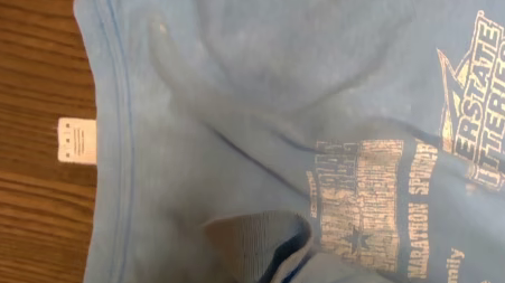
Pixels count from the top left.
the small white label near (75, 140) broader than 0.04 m no
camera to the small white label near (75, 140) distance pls 21.6 cm
